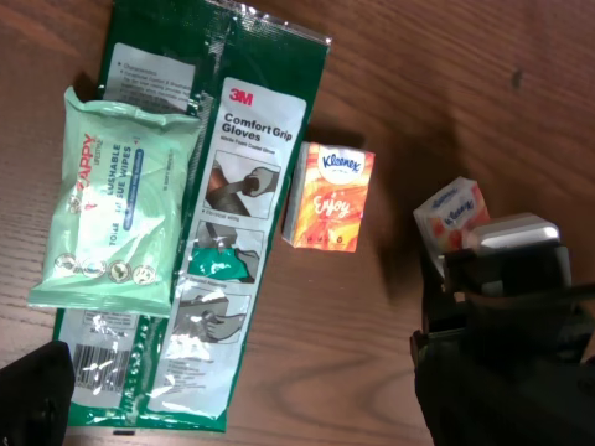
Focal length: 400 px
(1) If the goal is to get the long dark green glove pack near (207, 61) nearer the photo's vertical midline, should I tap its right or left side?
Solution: left
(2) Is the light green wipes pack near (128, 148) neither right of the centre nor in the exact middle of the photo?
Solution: yes
